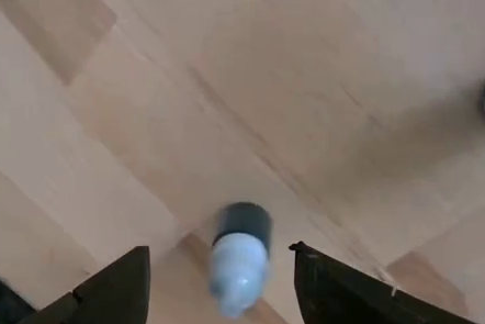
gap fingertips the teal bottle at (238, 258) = 9 millimeters
